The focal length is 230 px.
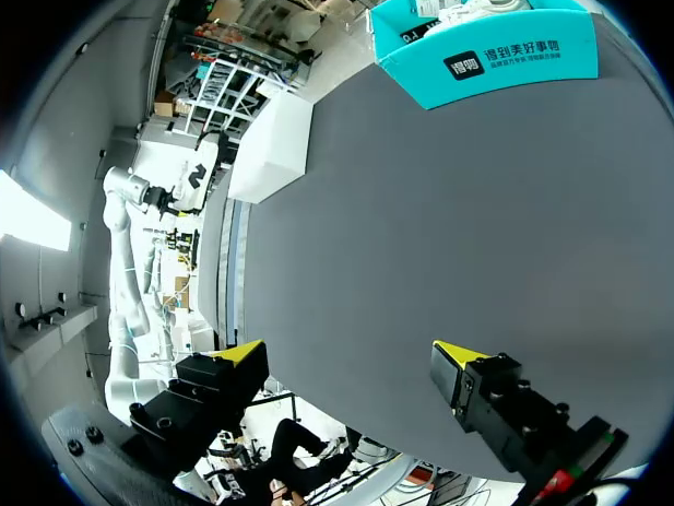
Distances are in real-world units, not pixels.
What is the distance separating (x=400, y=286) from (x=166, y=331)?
1916 millimetres

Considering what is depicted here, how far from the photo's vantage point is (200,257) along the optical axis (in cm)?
226.1

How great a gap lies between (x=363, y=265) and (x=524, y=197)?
32.6 cm

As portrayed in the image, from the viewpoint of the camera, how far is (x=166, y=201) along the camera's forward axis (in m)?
0.627

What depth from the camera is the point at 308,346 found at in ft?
1.887

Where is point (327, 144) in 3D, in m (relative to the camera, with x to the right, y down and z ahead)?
(-0.031, -0.312, 0.610)

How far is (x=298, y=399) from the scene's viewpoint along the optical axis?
1867 millimetres

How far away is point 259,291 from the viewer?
85.0cm

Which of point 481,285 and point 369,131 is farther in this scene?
point 369,131

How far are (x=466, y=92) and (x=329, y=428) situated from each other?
7.152ft

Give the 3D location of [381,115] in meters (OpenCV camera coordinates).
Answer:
(0.101, -0.325, 0.463)

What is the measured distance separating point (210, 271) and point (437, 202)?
1859mm

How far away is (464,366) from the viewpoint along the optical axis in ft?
0.214

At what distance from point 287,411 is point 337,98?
2764 millimetres

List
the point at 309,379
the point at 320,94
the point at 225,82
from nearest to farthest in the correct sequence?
the point at 309,379 < the point at 320,94 < the point at 225,82

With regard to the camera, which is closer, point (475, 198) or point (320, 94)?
point (475, 198)

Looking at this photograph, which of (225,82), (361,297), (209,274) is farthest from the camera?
(225,82)

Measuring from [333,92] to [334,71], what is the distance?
224.0 centimetres

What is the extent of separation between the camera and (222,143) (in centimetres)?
302.6

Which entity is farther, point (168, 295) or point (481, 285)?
point (168, 295)

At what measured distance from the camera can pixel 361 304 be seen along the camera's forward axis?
455 mm

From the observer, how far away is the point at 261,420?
2702mm

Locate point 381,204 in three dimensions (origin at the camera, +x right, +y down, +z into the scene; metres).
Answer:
(0.088, -0.096, 0.441)
